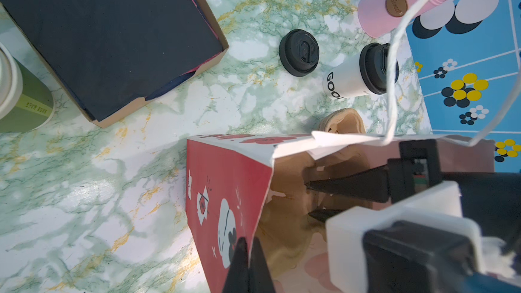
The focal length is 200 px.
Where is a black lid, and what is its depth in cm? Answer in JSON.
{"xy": [299, 50], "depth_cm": 40.3}
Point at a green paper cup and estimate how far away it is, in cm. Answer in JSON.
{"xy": [14, 102], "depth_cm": 17.4}
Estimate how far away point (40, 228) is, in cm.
24.8
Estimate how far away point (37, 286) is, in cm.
24.3
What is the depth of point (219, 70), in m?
0.359
